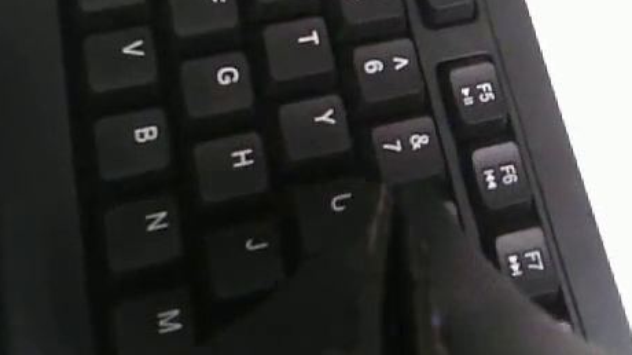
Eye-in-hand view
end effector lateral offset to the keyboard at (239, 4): 4 cm left
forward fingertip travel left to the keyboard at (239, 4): 5 cm
